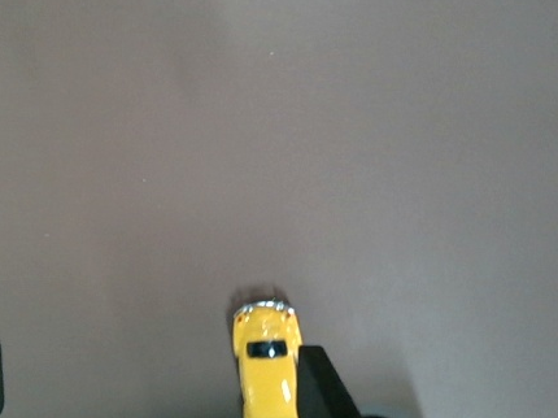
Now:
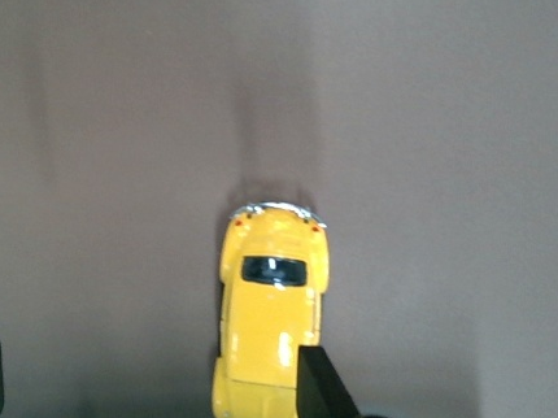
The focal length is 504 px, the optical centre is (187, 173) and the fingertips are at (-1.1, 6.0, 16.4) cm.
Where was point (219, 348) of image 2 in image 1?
[243, 399]
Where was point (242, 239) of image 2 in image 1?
[243, 330]
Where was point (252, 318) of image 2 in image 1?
[259, 378]
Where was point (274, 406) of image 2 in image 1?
out of view
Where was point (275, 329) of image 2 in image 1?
[275, 382]
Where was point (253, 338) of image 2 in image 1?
[263, 390]
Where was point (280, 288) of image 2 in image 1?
[273, 359]
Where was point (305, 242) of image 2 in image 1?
[283, 325]
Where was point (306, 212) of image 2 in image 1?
[281, 304]
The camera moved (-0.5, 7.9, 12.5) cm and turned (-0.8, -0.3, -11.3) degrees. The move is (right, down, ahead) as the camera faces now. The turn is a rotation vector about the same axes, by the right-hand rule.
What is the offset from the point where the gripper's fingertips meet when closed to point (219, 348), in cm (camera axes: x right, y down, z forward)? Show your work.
Match in image 1: (243, 399)
Lens distortion: small
Without the rotation = (243, 399) rotated by (0.8, 0.3, 11.3) degrees = (201, 398)
Shift in y = 398 - 348 = 50 px
Pixels from centre = 398 - 173 = 225 px
Depth = (focal length * move down - pixels from centre * move ahead) / shift = (504 * 7.9 - 225 * 12.5) / 50 = (3981.6 - 2812.5) / 50 = 1169.1 / 50 = 23.4 cm
Right of the camera = (x - centre x) * depth / focal length = (219 - 187) * 23.4 / 504 = 1.5 cm
Down from the camera = (y - centre y) * depth / focal length = (348 - 173) * 23.4 / 504 = 8.1 cm
Offset = (right, down, depth) - fingertips = (1.5, 8.1, 23.4) - (-1.1, 6.0, 16.4) = (2.6, 2.1, 7.0) cm
Would the fingertips close on that exact spot? no
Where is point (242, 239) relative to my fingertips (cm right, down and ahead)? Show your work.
Match in image 1: (243, 330)
Lens distortion: small
Without the rotation = (243, 330) rotated by (0.8, 0.3, 11.3) degrees = (214, 331)
Shift in y = 331 - 239 = 92 px
Pixels from centre = 331 - 173 = 158 px
Depth = (focal length * move down - pixels from centre * move ahead) / shift = (504 * 7.9 - 158 * 12.5) / 92 = (3981.6 - 1975) / 92 = 2006.6 / 92 = 21.8 cm
Right of the camera = (x - centre x) * depth / focal length = (242 - 187) * 21.8 / 504 = 2.4 cm
Down from the camera = (y - centre y) * depth / focal length = (239 - 173) * 21.8 / 504 = 2.9 cm
Offset = (right, down, depth) - fingertips = (2.4, 2.9, 21.8) - (-1.1, 6.0, 16.4) = (3.5, -3.1, 5.4) cm
Would the fingertips close on that exact spot? no
